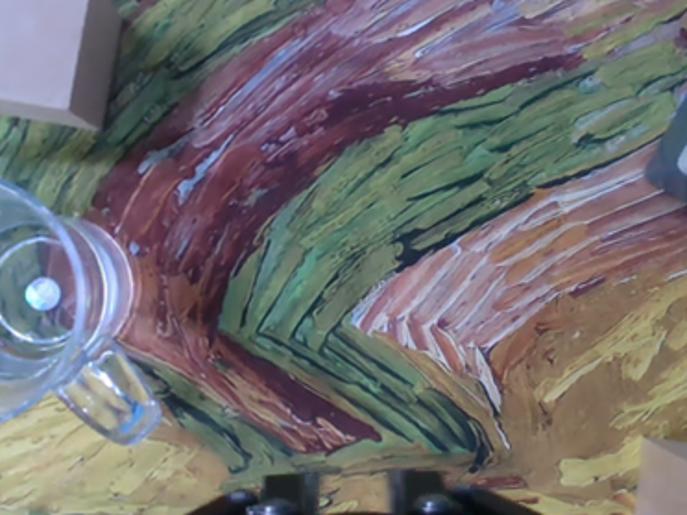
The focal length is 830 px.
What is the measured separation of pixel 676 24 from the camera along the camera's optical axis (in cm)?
43.9

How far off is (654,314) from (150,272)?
0.862 ft

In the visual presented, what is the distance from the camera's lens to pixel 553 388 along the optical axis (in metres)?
0.43

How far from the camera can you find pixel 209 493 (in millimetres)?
427

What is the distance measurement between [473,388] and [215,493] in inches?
5.61

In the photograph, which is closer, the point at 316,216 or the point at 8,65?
the point at 8,65

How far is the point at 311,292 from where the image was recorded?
429mm

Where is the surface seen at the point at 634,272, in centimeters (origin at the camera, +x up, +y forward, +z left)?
(-0.8, 43.6, -15.3)

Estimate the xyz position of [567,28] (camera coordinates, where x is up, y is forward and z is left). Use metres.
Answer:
(0.120, 0.436, -0.118)

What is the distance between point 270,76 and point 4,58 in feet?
0.41

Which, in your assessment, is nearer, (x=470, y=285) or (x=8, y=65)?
(x=8, y=65)

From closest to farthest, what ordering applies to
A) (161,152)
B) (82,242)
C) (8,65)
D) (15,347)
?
1. (82,242)
2. (8,65)
3. (15,347)
4. (161,152)

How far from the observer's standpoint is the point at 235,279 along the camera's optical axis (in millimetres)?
427

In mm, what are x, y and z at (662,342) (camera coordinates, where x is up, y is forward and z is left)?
(-45, 436, -168)

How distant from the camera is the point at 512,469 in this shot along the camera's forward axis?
1.415ft

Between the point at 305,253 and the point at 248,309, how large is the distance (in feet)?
0.13

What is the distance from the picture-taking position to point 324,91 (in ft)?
1.40

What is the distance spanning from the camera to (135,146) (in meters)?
0.42

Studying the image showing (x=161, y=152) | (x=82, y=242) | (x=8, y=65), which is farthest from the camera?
(x=161, y=152)

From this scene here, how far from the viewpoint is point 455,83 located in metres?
0.43

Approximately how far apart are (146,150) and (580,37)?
0.762ft

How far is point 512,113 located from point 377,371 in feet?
0.50
